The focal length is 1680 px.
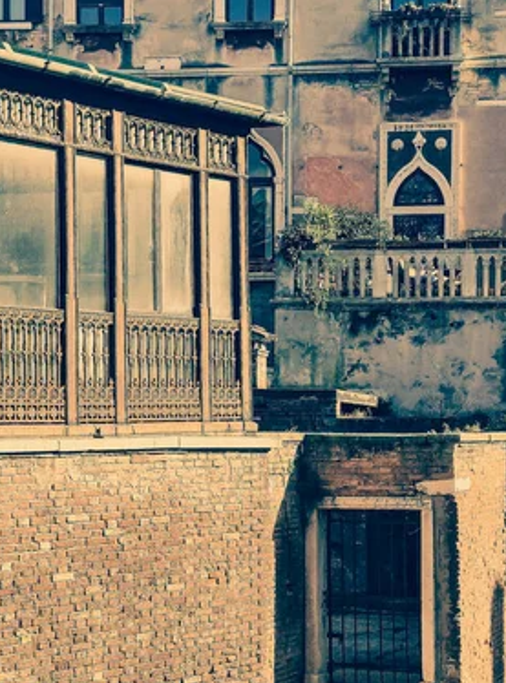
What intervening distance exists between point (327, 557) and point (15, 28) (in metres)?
10.8

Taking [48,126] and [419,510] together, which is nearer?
[48,126]

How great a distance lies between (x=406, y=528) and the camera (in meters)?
17.3

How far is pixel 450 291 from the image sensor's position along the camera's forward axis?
798 inches

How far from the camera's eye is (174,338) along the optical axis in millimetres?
13748

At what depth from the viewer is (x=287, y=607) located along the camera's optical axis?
49.8 feet

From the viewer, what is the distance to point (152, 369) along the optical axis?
44.3 ft

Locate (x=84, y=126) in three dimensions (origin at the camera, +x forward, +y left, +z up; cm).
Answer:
(1281, 128, 164)

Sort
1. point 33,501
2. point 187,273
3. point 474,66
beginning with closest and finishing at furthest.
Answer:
point 33,501 < point 187,273 < point 474,66

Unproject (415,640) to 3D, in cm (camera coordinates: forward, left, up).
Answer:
(1794, -174, -319)

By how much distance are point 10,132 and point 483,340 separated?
932 centimetres

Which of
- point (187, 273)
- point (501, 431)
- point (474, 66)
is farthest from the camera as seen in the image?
point (474, 66)

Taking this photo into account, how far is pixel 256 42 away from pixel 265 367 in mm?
4912

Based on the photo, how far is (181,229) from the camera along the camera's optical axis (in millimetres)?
13890

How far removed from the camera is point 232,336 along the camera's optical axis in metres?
14.4

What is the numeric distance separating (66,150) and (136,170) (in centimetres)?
99

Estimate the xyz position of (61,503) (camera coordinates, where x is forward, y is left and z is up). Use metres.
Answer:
(11.98, 1.38, -1.16)

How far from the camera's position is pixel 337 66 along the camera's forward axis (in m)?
23.3

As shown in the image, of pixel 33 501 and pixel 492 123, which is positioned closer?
pixel 33 501

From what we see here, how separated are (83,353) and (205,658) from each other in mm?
2677

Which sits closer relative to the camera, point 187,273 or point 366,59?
point 187,273

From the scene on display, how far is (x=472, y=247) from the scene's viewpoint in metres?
20.5

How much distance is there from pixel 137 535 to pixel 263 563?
5.64ft
